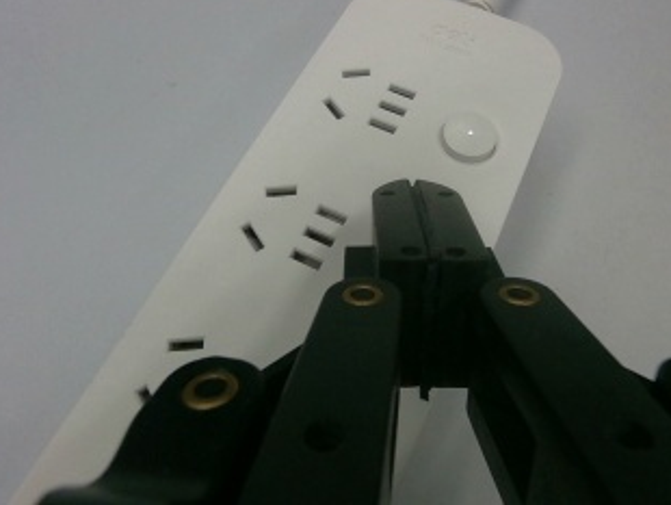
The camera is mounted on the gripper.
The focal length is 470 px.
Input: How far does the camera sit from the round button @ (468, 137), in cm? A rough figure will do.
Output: 12 cm.
